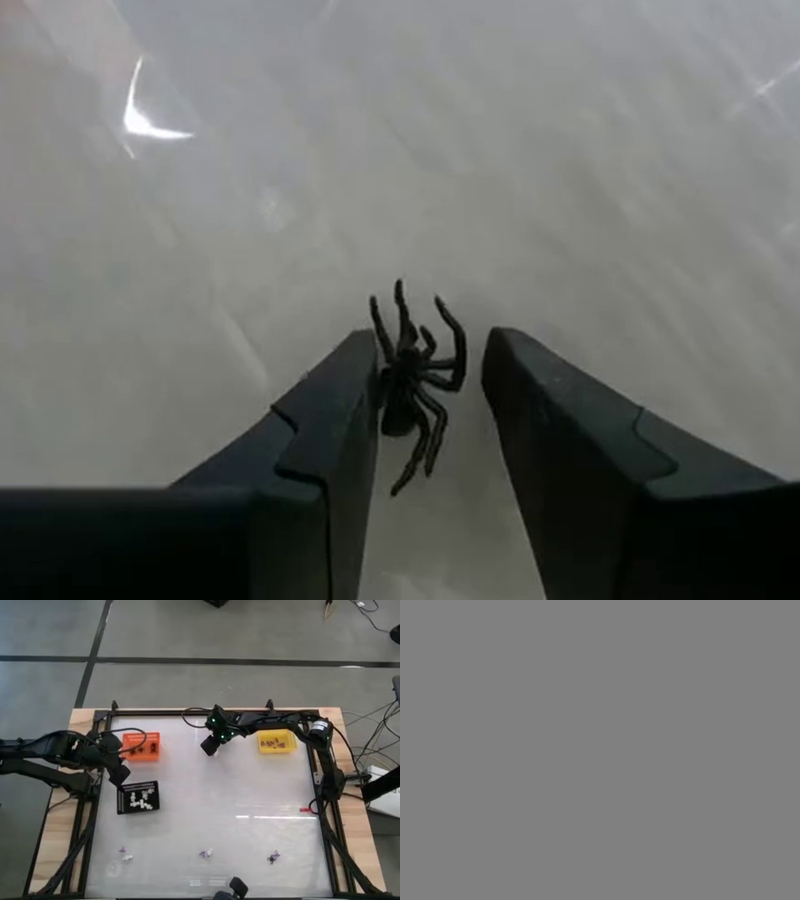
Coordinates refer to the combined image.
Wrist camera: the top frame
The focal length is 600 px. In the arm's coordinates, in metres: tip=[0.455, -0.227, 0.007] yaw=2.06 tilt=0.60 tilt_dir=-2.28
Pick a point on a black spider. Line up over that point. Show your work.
Black spider: at (415, 373)
Where the gripper would land: (449, 369)
Gap right in the picture ≈ -0.006 m
Gap up in the picture ≈ 0.000 m
Picture right, in the arm's axes = (cos(yaw), sin(yaw)) = (cos(2.06), sin(2.06)) = (-0.470, 0.883)
Picture up, in the arm's axes = (-sin(yaw), cos(yaw)) = (-0.883, -0.470)
Move = gap right × picture right + gap up × picture up = -0.006 × (-0.470, 0.883) + 0.000 × (-0.883, -0.470) = (0.003, -0.005) m
Target = tip + move = (0.455, -0.227) + (0.003, -0.005) = (0.458, -0.232) m
Distance to move = √(0.003² + (-0.005)²) = 0.006 m
Already lined up (within 0.02 m)? 0.006 < 0.02, so yes
